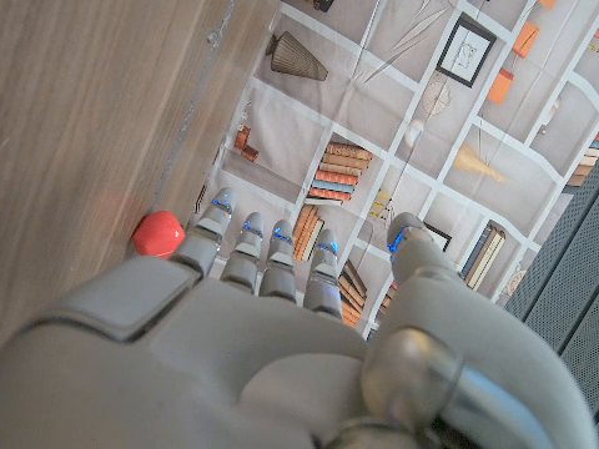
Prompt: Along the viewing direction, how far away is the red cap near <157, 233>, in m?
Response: Somewhere near 0.34 meters.

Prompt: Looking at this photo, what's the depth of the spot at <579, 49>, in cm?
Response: Around 65 centimeters.

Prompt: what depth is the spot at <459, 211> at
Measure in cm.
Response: 71 centimeters, roughly.

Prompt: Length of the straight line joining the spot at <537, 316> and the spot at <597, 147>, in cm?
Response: Roughly 92 centimeters.

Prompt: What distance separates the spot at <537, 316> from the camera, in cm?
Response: About 131 centimeters from the camera.

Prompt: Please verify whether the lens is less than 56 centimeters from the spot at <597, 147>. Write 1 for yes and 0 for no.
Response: 0

